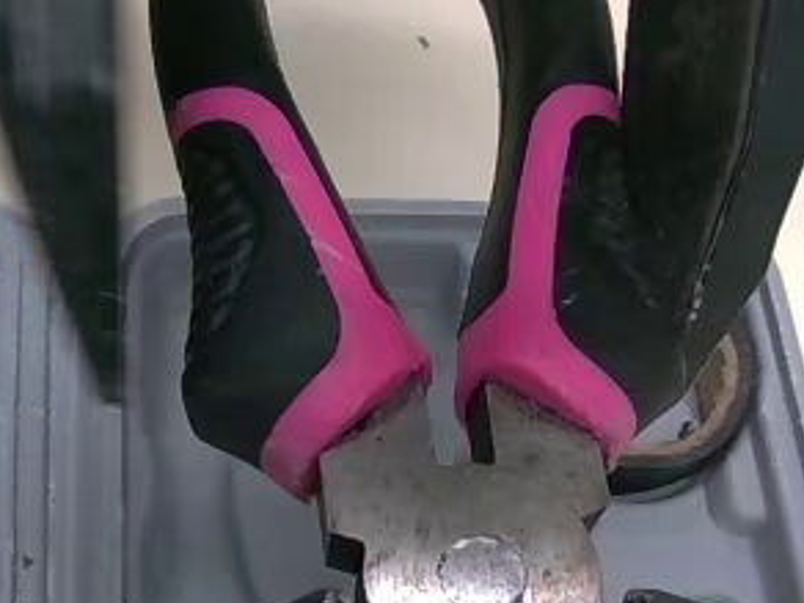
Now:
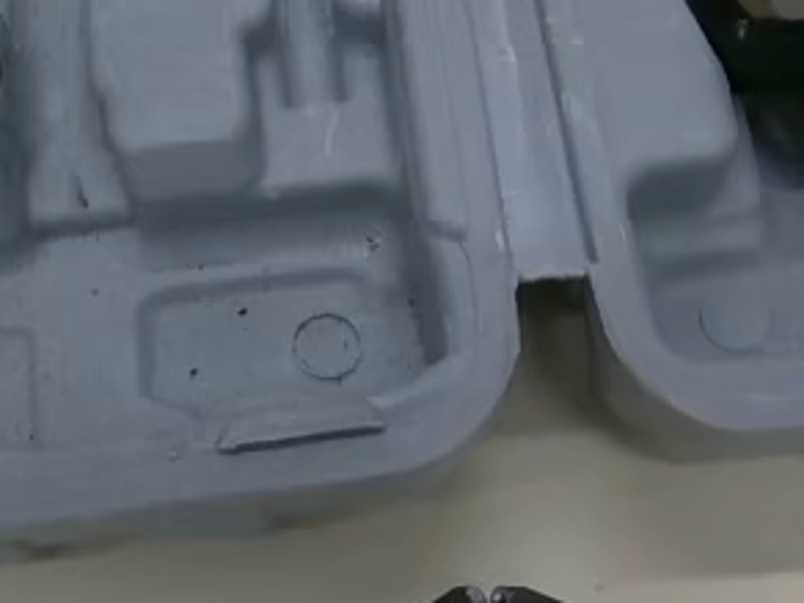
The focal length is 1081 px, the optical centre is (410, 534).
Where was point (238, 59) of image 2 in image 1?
out of view
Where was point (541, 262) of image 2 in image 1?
out of view
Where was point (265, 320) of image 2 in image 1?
out of view
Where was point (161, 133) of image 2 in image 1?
out of view
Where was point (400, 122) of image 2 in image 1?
out of view
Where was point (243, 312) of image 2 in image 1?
out of view
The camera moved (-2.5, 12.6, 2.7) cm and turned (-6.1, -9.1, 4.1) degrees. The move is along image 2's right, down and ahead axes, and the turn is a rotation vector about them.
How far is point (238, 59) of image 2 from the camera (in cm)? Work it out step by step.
In image 1: out of view, so can't triangulate
Depth by eye ≈ 11.8 cm
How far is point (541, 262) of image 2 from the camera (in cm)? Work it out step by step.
In image 1: out of view, so can't triangulate
Depth by eye ≈ 10.9 cm
